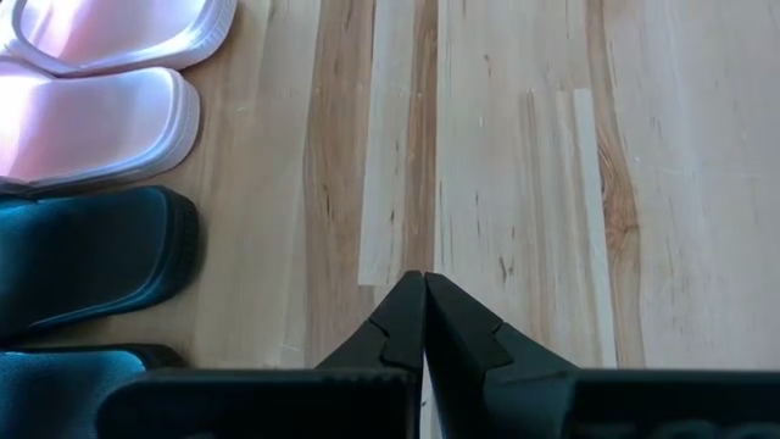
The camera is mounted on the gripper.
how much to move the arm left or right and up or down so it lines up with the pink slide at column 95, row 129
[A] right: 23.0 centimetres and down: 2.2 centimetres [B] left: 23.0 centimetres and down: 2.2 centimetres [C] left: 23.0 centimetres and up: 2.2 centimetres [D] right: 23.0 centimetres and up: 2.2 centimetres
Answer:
C
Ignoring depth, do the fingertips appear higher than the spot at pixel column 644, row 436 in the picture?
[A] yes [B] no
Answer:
A
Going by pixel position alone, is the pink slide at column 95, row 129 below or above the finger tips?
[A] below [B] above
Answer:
B
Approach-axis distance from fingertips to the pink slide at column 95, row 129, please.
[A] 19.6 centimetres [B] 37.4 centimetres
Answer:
A
